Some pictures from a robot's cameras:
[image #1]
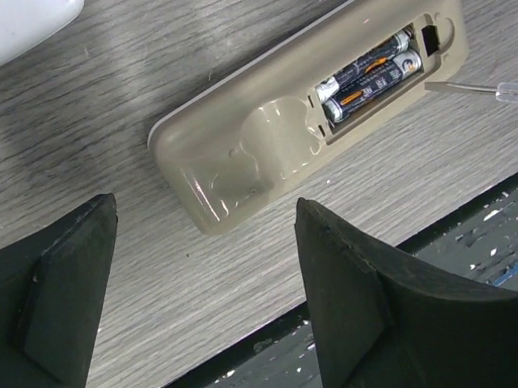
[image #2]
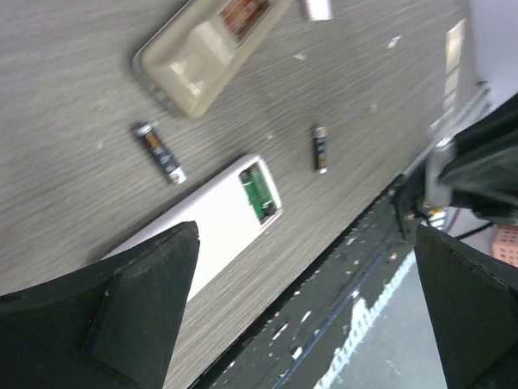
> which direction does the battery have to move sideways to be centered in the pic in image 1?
left
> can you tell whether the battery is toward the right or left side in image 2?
left
